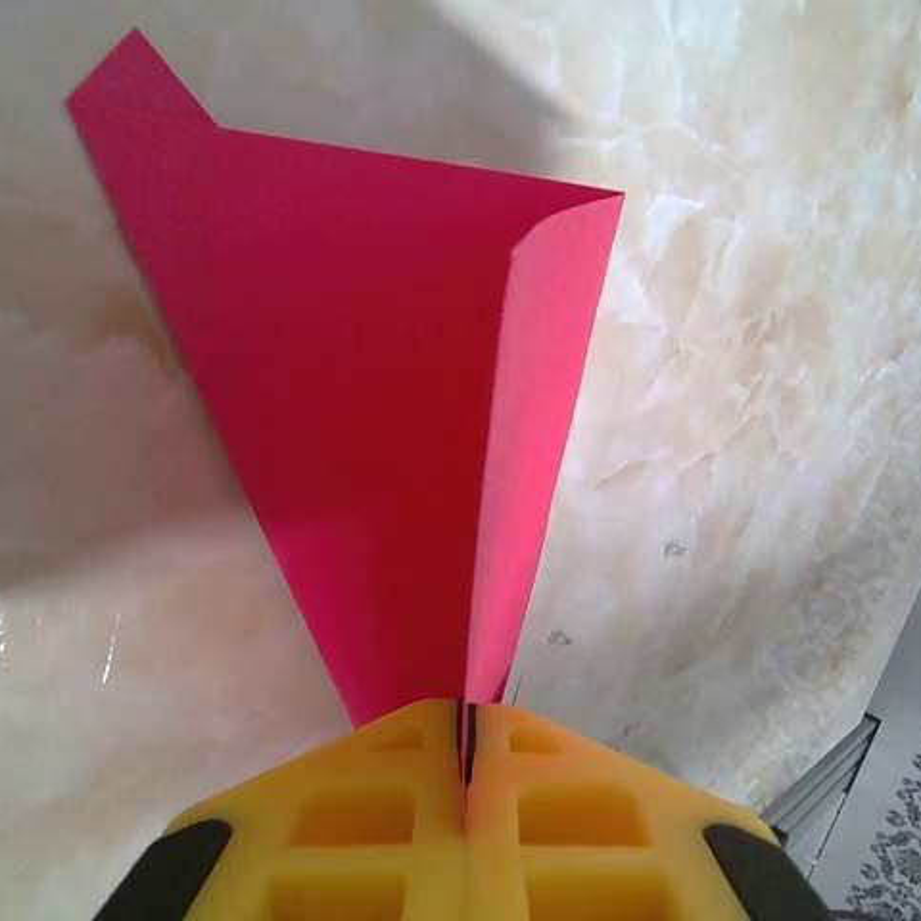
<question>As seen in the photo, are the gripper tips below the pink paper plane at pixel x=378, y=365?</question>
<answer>yes</answer>
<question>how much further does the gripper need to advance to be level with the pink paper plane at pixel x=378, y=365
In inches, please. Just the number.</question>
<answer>1.5</answer>
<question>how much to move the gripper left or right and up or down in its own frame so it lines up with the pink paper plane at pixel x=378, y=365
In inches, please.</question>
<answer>0.5 left, 1.4 up</answer>
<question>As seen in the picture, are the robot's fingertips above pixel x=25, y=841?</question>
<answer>yes</answer>
